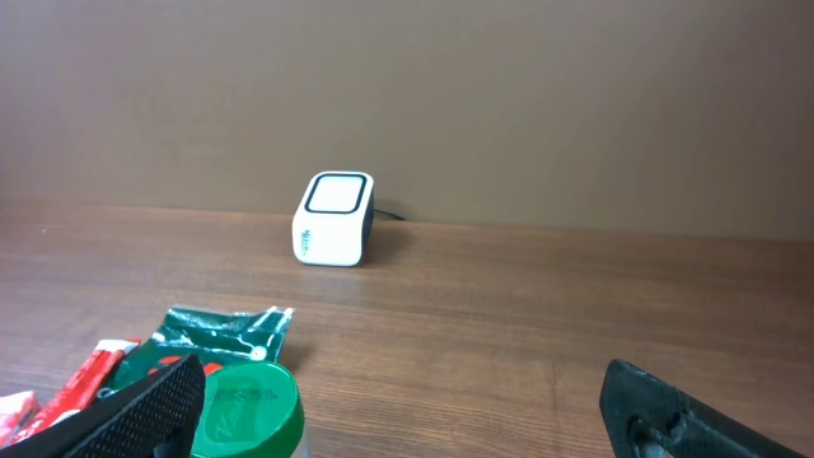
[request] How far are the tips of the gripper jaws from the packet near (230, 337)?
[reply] 0.316 m.
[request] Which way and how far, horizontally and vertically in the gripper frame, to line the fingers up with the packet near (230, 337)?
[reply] Left 0.154 m, down 0.169 m.
